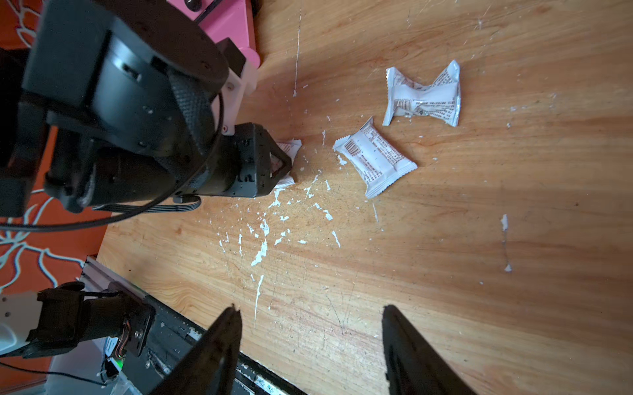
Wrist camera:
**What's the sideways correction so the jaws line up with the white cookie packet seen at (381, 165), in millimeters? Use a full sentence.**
The horizontal offset in the image from the tool tip to the white cookie packet seen at (381, 165) is 70 mm to the right.

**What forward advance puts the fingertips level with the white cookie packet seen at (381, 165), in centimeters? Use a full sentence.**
The approach-axis offset between the TCP and the white cookie packet seen at (381, 165) is 15.1 cm.

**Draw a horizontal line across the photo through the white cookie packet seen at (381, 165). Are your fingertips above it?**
No.

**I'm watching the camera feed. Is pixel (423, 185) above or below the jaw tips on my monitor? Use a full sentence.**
In the picture, pixel (423, 185) is above the jaw tips.

